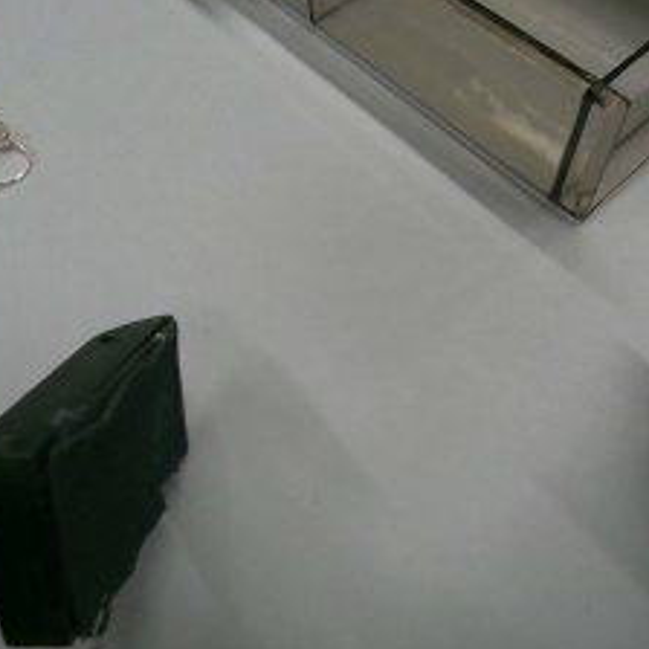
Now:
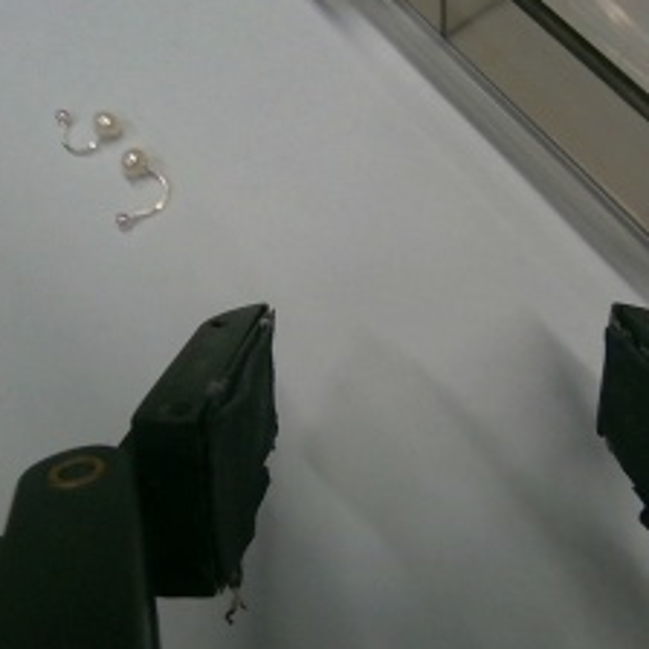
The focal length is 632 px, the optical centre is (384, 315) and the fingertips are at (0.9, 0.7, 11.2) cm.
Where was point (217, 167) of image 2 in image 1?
[84, 138]
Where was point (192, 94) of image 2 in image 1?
[62, 76]
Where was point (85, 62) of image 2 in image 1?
out of view
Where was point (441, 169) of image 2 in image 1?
[313, 131]
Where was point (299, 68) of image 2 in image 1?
[173, 53]
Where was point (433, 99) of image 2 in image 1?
[303, 74]
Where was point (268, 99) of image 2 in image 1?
[140, 80]
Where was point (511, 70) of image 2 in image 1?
[376, 46]
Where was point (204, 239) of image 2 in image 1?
[67, 202]
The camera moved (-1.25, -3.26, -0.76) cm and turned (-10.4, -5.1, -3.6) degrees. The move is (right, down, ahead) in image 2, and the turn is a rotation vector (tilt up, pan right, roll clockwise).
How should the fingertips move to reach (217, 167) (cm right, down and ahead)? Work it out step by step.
In image 1: (84, 138)
Lens distortion: small
Without the rotation = (84, 138) rotated by (10.4, 5.1, 3.6) degrees = (147, -2)
Shift in y = -2 − 167 = -169 px
Pixels from centre = -2 − 315 = -317 px
Depth = (focal length × move down − pixels from centre × move ahead) ÷ shift = (632 × (-3.26) − (-317) × (-0.76)) ÷ (-169) = (-2060.32 − 240.92) ÷ (-169) = -2301.24 ÷ (-169) = 13.6 cm
Right of the camera = (x − centre x) × depth ÷ focal length = (217 − 384) × 13.6 ÷ 632 = -3.6 cm
Down from the camera = (y − centre y) × depth ÷ focal length = (167 − 315) × 13.6 ÷ 632 = -3.2 cm
Offset = (right, down, depth) − fingertips = (-3.6, -3.2, 13.6) − (0.9, 0.7, 11.2) = (-4.5, -3.9, 2.4) cm
If I closed now, would that point be between the fingertips? no
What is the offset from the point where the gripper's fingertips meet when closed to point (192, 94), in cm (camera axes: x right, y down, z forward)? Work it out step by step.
In image 1: (62, 76)
Lens distortion: small
Without the rotation = (62, 76) rotated by (10.4, 5.1, 3.6) degrees = (124, -73)
Shift in y = -73 − 94 = -167 px
Pixels from centre = -73 − 315 = -388 px
Depth = (focal length × move down − pixels from centre × move ahead) ÷ shift = (632 × (-3.26) − (-388) × (-0.76)) ÷ (-167) = (-2060.32 − 294.88) ÷ (-167) = -2355.2 ÷ (-167) = 14.1 cm
Right of the camera = (x − centre x) × depth ÷ focal length = (192 − 384) × 14.1 ÷ 632 = -4.3 cm
Down from the camera = (y − centre y) × depth ÷ focal length = (94 − 315) × 14.1 ÷ 632 = -4.9 cm
Offset = (right, down, depth) − fingertips = (-4.3, -4.9, 14.1) − (0.9, 0.7, 11.2) = (-5.2, -5.6, 2.9) cm
If I closed now, would that point be between the fingertips? no
